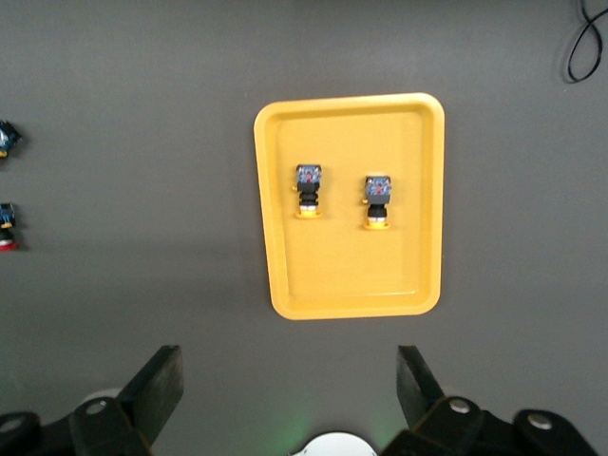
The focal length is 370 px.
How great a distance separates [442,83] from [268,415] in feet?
2.099

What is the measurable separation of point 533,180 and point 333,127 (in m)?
0.312

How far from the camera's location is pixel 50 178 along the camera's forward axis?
0.583m

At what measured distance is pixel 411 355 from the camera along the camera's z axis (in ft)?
0.447

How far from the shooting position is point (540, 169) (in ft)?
1.792

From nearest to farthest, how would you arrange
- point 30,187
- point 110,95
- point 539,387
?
point 110,95 < point 30,187 < point 539,387

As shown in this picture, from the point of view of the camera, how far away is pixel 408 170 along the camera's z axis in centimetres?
55.3

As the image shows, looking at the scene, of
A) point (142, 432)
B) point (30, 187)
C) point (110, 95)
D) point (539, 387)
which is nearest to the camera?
point (142, 432)

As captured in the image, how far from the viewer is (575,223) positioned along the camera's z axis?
0.565m

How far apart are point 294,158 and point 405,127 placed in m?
0.168

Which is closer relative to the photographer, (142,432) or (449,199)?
(142,432)

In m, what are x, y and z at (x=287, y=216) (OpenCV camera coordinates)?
(-0.030, -0.021, 0.579)

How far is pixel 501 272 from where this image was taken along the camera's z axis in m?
0.592

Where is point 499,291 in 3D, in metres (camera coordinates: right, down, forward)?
(0.316, 0.102, 0.600)

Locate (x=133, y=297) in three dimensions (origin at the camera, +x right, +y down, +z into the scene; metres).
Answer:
(-0.300, 0.118, 0.633)

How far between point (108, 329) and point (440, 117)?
651 mm

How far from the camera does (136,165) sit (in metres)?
0.572

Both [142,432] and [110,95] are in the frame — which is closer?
[142,432]

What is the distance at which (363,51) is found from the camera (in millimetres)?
515

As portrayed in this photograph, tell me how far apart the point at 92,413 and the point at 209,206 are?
49.8cm

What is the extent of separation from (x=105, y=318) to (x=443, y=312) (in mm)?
585

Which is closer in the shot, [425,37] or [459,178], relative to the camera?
[425,37]

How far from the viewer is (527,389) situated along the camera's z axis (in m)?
0.647
